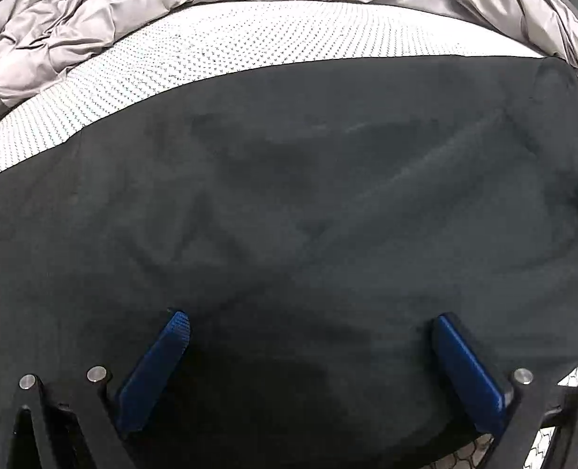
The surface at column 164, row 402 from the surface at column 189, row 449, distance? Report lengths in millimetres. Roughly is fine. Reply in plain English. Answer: Around 23 millimetres.
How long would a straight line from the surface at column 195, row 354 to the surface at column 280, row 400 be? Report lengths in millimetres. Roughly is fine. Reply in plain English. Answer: About 41 millimetres.
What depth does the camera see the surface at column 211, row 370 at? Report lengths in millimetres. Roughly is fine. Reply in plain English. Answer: That's 110 millimetres.
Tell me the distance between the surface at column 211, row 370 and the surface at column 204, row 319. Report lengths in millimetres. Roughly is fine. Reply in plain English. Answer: Somewhere around 23 millimetres.
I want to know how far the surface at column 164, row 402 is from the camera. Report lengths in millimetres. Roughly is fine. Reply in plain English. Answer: That's 103 millimetres.
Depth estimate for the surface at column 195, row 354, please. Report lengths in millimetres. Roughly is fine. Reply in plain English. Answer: The depth is 113 millimetres.
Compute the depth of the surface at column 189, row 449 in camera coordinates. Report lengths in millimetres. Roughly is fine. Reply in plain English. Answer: Maybe 93 millimetres.
